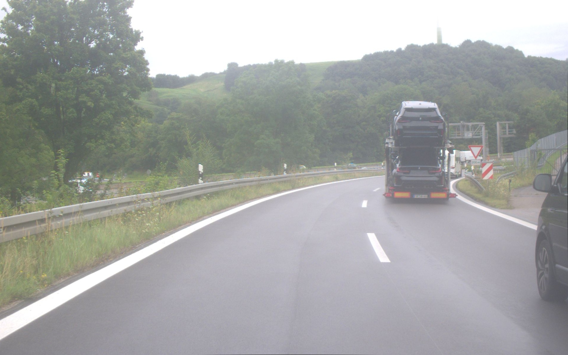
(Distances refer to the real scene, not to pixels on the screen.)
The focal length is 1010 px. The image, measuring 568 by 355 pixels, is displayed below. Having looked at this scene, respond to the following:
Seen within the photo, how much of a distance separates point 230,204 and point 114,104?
778 centimetres

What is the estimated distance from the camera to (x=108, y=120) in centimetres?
3570

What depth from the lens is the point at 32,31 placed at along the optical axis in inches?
1427

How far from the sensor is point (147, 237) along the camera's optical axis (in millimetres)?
18138

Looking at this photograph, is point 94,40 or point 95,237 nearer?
point 95,237

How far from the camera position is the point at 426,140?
3541 centimetres

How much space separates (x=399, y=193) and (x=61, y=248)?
2352 cm

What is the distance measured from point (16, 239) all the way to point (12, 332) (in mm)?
3906

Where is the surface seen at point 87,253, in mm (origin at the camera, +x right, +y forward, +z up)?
(-2642, 13746, -1078)

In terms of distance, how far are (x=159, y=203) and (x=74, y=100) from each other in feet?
51.4

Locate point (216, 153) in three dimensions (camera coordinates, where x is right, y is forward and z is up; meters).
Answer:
(-2.10, 32.66, 0.63)

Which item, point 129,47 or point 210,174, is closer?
point 210,174

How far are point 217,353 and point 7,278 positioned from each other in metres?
4.80

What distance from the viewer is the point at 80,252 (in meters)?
13.6

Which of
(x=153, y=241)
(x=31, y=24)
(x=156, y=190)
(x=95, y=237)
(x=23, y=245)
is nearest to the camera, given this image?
(x=23, y=245)

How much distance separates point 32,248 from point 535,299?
6313 millimetres

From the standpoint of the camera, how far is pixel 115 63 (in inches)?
1441

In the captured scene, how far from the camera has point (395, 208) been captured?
35.4 meters

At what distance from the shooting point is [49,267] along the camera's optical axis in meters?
12.0

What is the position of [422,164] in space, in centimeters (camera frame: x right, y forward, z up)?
(490, 3543, 31)

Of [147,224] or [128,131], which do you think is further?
[128,131]

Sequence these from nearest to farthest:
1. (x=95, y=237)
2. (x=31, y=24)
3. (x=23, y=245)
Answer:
(x=23, y=245) < (x=95, y=237) < (x=31, y=24)

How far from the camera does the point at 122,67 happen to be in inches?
1448
